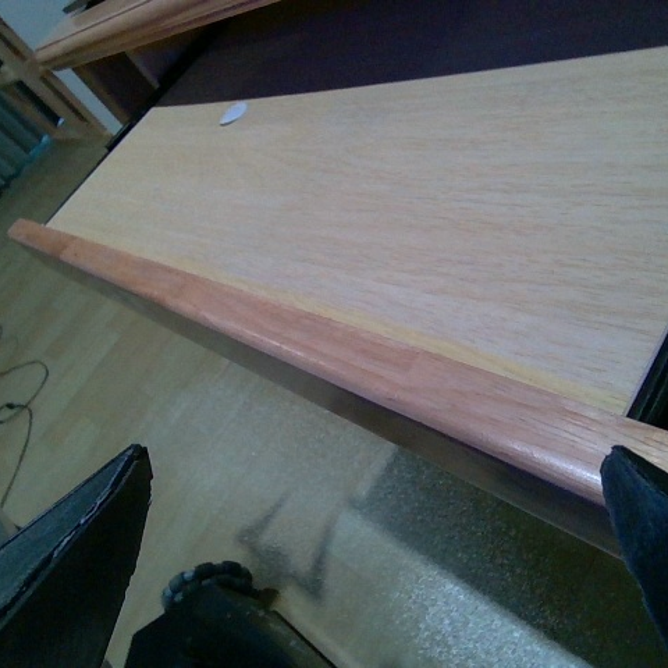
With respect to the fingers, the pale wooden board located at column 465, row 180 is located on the right.
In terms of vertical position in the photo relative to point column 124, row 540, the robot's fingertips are further up.
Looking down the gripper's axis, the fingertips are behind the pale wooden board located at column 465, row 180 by 0.158 m.
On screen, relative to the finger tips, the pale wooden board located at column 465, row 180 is higher.
